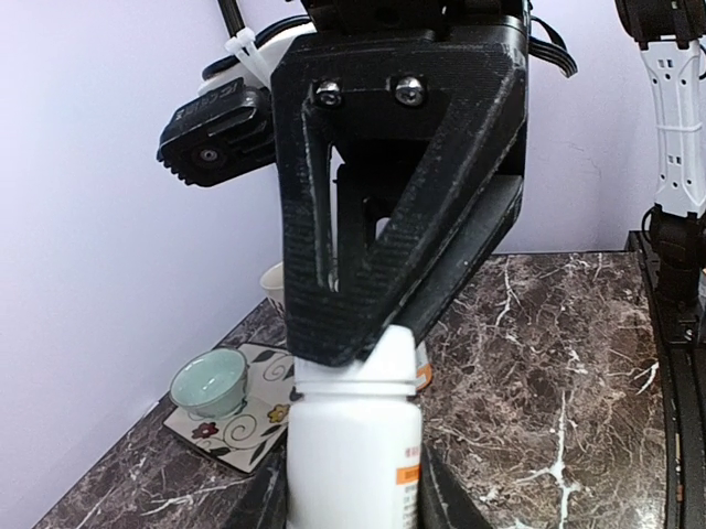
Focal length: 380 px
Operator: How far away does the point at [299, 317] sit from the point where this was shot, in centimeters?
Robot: 7.9cm
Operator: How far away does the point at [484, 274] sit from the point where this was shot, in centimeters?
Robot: 61.5cm
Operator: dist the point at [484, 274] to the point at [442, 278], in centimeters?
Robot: 55.6cm
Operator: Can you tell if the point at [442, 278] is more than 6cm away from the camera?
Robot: yes
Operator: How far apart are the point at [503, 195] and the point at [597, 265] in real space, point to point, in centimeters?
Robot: 54.7cm
